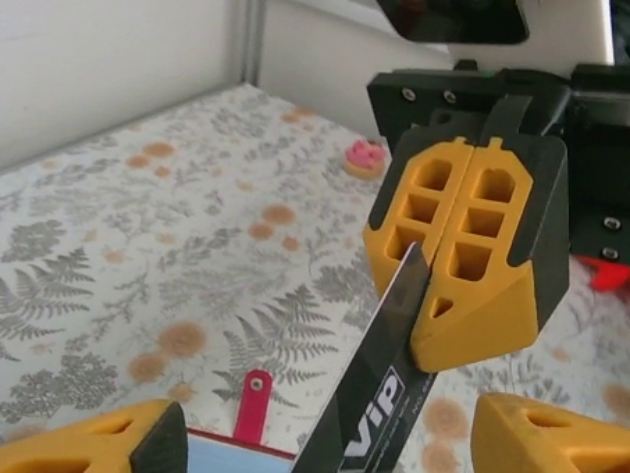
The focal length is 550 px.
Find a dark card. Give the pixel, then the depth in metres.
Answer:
(366, 436), 0.139 metres

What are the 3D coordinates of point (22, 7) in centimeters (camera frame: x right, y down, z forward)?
(-34.4, -26.9, 63.2)

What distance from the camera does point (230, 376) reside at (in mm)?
466

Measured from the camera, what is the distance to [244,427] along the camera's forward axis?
1.386 feet

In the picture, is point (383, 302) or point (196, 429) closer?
point (383, 302)

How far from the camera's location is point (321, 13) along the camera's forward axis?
0.921 meters

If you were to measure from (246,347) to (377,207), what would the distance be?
350 mm

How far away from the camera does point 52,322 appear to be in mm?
483

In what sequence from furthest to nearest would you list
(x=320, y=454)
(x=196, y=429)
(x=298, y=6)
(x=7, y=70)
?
(x=298, y=6)
(x=7, y=70)
(x=196, y=429)
(x=320, y=454)

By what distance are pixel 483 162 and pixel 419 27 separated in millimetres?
44

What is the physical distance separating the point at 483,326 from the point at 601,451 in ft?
0.256

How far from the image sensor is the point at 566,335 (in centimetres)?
56.5

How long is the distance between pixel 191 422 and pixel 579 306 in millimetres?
432

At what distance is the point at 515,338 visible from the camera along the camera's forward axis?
15.5 centimetres

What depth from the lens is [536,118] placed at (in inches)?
6.24

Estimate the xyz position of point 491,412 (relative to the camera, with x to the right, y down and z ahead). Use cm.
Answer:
(2.7, 2.7, 8.5)

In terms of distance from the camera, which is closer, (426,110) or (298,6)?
(426,110)

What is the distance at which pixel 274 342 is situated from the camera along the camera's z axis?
502 millimetres
